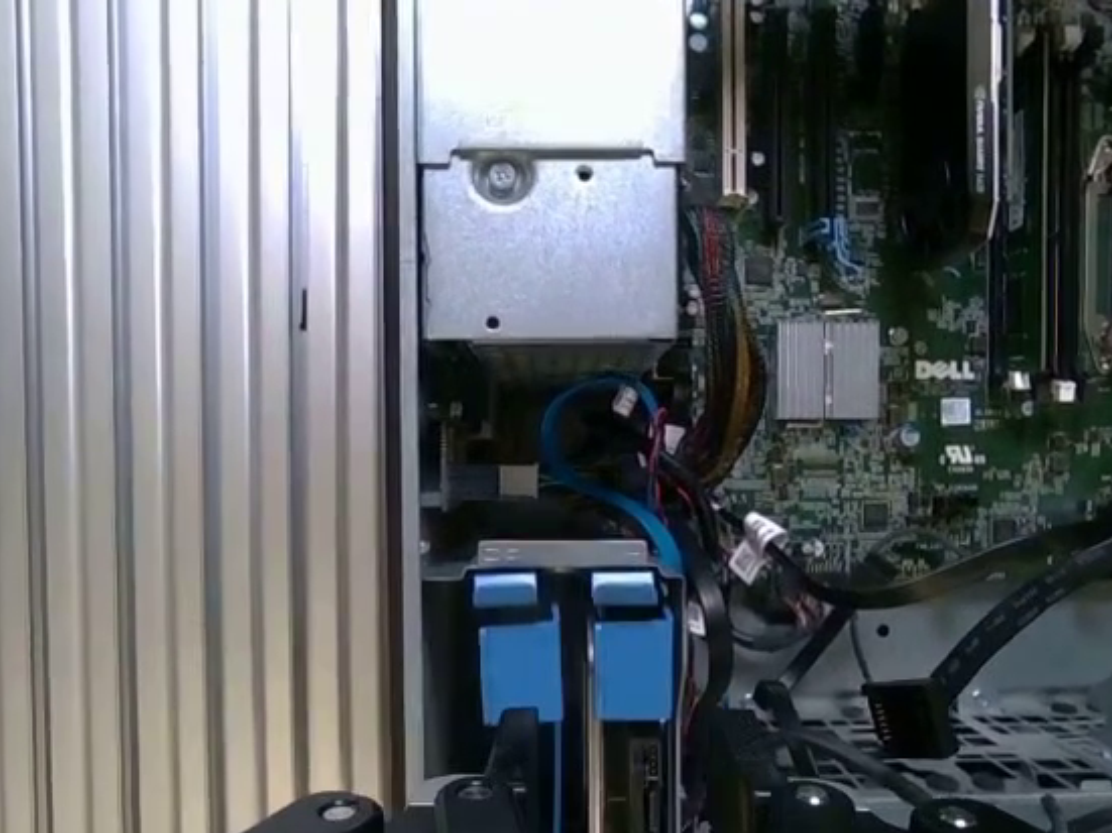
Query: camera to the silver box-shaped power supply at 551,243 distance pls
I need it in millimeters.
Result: 194 mm
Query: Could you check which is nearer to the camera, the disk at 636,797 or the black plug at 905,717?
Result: The black plug
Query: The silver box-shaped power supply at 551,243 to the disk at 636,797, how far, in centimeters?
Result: 14.6 cm
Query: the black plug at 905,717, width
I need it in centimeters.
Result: 1.4 cm
